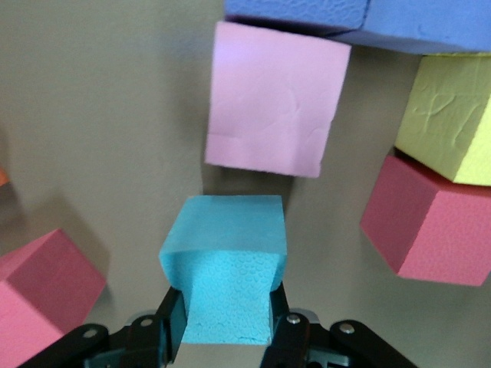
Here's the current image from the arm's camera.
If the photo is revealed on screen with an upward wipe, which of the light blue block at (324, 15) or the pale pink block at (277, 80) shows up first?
the pale pink block
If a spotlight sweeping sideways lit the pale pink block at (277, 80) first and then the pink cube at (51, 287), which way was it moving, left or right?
left
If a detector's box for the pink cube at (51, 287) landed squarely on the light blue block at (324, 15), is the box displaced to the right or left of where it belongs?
right
